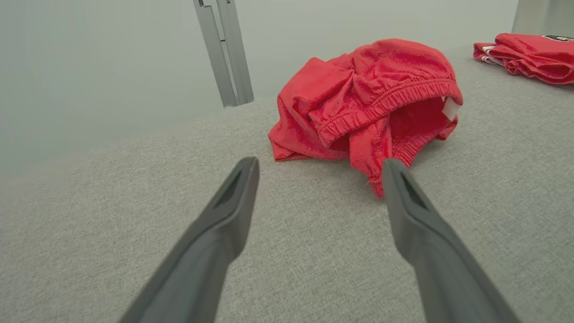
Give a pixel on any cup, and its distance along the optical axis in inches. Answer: not in view
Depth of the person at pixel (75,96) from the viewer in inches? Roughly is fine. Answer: person not found
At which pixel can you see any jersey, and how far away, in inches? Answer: (556,60), 15 in
